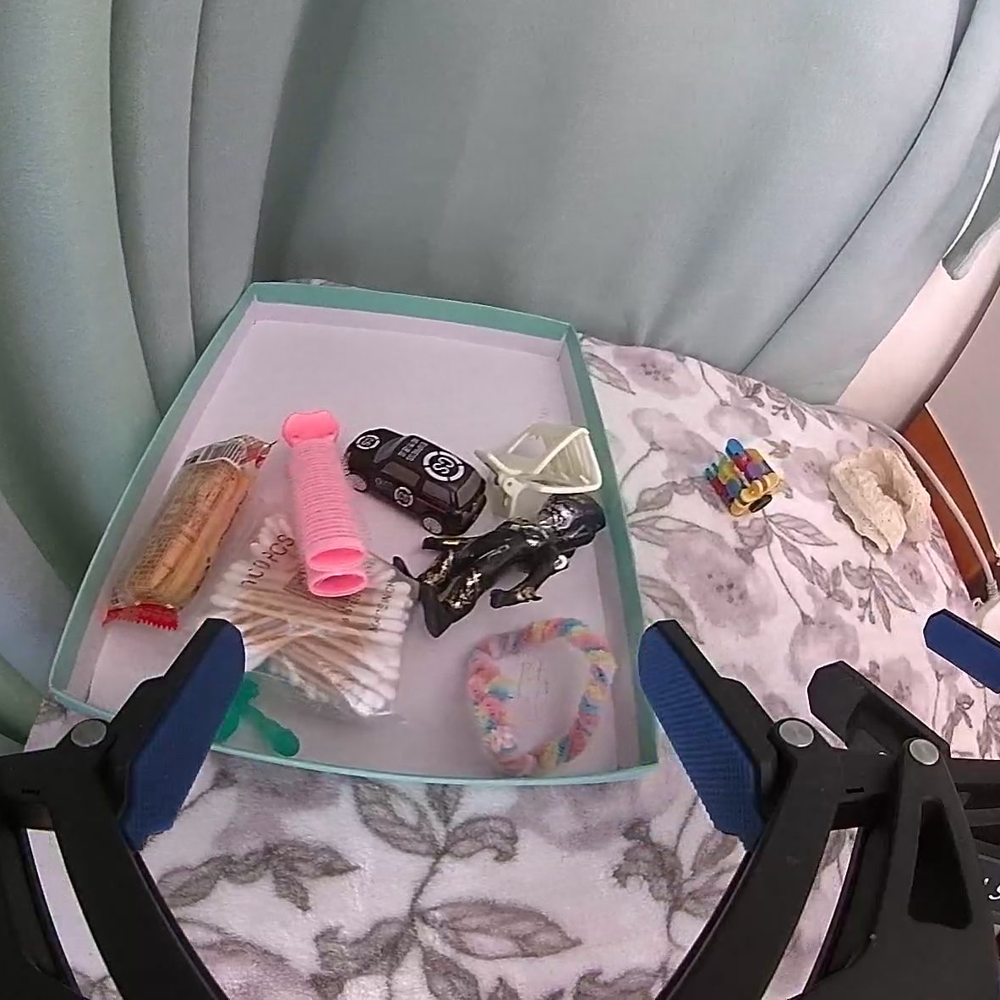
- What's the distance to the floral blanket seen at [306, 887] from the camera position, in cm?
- 13.7 centimetres
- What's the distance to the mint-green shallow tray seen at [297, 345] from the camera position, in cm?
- 32.8 centimetres
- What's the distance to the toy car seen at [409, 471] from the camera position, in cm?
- 23.4 centimetres
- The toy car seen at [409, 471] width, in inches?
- 1.3 inches
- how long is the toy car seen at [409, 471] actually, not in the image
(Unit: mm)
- 71 millimetres
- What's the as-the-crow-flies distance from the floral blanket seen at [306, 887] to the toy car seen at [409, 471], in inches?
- 7.0 inches
